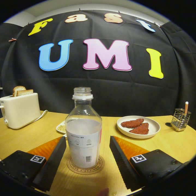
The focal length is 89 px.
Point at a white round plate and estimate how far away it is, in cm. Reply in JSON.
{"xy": [152, 130], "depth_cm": 28.2}
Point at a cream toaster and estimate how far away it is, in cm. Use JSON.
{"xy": [20, 110], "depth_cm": 31.5}
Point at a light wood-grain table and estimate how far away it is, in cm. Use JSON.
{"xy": [22, 139], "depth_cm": 24.2}
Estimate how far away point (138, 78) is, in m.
0.536
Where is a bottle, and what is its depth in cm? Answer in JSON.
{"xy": [83, 129], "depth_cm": 11.1}
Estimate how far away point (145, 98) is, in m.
0.559
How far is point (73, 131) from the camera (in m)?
0.112
